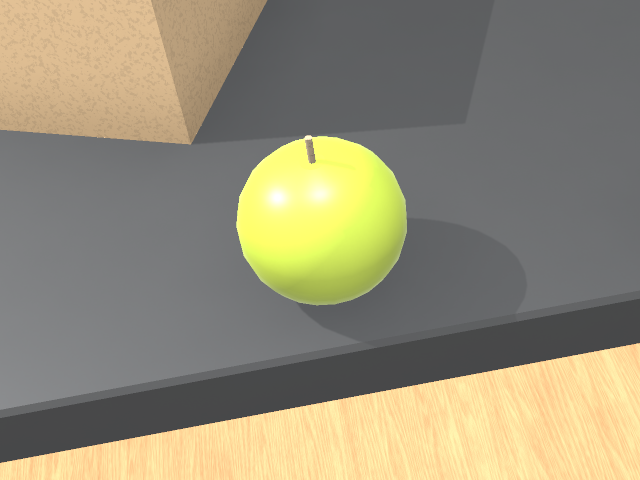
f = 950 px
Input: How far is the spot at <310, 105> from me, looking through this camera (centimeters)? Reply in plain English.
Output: Roughly 43.1 centimeters from the viewpoint.
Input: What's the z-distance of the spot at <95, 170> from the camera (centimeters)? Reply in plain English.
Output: Its depth is about 41.7 centimeters.
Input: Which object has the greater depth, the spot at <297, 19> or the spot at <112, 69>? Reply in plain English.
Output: That's the spot at <297, 19>.
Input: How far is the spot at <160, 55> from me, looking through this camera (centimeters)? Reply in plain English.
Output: It's roughly 38.9 centimeters from the lens.
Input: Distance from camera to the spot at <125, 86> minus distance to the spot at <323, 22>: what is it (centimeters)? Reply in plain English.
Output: Roughly -7.2 centimeters.
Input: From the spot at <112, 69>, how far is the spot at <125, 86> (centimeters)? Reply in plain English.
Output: That's roughly 0.9 centimeters.
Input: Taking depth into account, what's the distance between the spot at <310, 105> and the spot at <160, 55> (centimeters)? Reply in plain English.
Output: 7.5 centimeters
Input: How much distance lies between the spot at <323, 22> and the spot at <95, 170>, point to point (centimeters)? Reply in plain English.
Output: About 14.2 centimeters.
